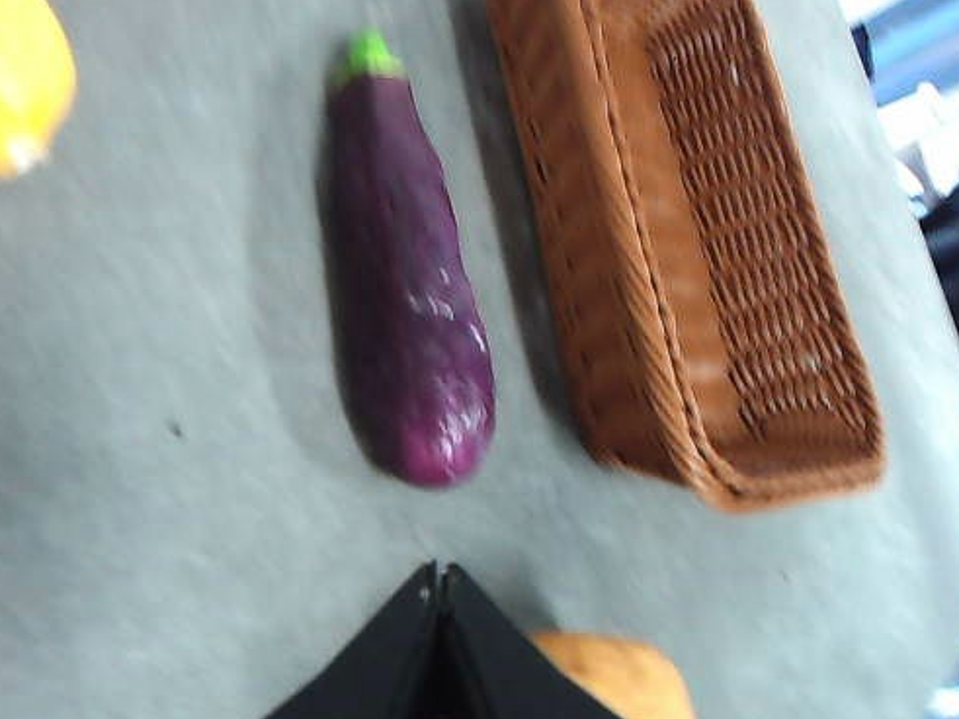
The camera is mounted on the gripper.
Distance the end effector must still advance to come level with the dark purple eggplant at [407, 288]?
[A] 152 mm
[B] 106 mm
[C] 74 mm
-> A
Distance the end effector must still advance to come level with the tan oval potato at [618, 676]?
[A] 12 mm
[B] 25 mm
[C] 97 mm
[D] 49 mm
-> C
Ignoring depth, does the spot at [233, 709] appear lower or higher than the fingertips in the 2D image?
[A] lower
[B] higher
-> A
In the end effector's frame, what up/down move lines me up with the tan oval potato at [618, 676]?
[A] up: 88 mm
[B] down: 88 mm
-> B
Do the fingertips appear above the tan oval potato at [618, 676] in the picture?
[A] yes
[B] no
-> A
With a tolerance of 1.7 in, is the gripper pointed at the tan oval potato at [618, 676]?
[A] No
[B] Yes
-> A
